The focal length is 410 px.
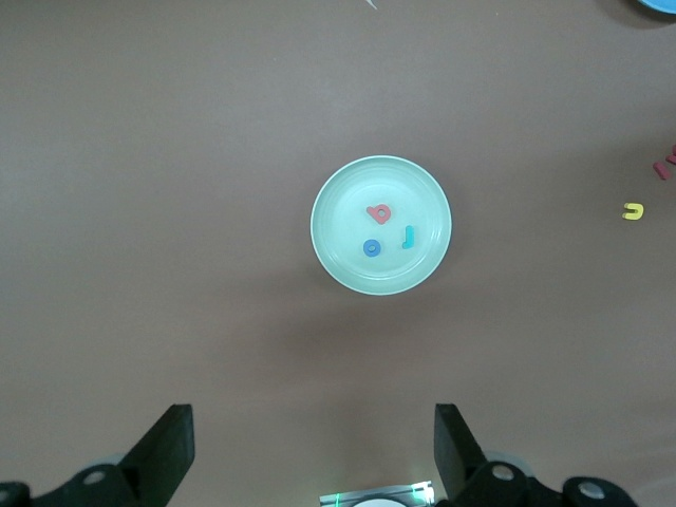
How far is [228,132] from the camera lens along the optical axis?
1.883 ft

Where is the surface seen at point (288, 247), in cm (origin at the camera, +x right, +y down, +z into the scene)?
(-7.8, -1.5, 60.8)

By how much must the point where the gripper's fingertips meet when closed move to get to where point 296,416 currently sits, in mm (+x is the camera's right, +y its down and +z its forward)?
(-63, 196, 502)

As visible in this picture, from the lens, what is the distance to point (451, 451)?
4.93 inches

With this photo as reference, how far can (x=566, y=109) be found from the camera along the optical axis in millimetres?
562

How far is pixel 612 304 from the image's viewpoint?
0.621 metres

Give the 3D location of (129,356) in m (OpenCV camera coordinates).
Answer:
(-0.337, 0.157, 0.647)

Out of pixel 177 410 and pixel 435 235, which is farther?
pixel 435 235

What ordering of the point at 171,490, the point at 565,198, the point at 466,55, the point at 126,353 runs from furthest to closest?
the point at 126,353 → the point at 565,198 → the point at 466,55 → the point at 171,490

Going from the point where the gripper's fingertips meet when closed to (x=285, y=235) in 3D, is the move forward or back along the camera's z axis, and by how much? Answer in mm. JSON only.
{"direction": "forward", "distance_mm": 440}

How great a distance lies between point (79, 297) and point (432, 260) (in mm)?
540

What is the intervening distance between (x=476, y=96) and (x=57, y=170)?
606mm

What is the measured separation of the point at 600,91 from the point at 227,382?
695 mm

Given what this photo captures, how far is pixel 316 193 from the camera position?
0.591 meters

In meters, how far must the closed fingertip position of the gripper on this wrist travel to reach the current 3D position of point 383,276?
0.447

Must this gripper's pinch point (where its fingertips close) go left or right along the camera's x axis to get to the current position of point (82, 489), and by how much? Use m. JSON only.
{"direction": "left", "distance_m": 0.052}

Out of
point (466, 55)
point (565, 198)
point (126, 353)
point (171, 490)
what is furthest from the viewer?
point (126, 353)

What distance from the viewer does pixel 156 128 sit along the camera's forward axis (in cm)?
57.3

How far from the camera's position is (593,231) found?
1.961 ft

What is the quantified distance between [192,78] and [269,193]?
187 mm

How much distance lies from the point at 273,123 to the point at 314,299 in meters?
0.263

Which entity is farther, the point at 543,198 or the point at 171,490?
the point at 543,198

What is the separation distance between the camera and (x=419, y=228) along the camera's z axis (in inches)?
23.32

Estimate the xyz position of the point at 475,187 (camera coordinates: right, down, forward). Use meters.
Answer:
(0.193, -0.101, 0.587)

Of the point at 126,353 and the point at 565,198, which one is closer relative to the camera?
the point at 565,198

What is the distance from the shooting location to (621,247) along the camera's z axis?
0.602 metres

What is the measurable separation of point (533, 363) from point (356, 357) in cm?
28.0
